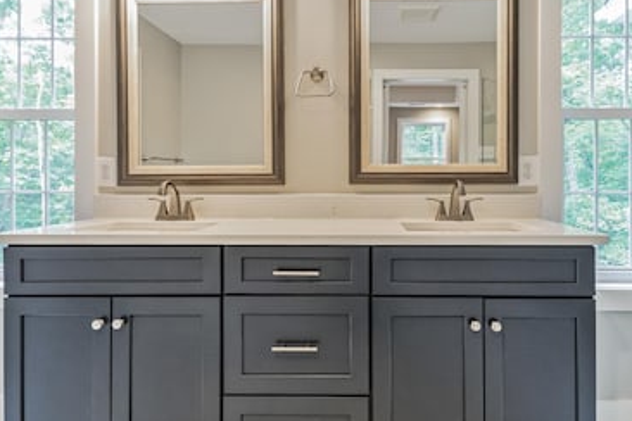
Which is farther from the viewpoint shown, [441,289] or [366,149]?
[366,149]

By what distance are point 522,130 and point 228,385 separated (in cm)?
150

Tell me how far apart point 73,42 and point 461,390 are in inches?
83.9

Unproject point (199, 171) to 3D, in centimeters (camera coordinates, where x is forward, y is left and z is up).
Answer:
(241, 48, 17)

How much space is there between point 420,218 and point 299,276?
74cm

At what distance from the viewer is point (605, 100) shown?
240 cm

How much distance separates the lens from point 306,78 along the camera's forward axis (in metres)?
2.36

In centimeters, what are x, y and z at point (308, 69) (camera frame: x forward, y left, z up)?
(236, 3, 59)

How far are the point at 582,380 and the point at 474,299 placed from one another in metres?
0.40

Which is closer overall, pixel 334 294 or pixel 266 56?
pixel 334 294

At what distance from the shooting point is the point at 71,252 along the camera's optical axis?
1.83m

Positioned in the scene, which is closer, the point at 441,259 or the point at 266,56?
the point at 441,259

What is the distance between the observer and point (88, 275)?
6.01 feet

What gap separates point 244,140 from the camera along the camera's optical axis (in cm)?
240

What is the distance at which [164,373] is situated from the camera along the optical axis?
182 cm

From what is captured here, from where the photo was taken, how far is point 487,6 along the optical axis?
2269 mm

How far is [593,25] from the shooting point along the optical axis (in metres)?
2.38

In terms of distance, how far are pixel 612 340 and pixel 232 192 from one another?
1.70m

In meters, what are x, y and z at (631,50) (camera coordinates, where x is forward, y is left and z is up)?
(2.38, -1.39, 0.70)

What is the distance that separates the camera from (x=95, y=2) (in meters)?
2.41

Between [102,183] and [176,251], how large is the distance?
839mm
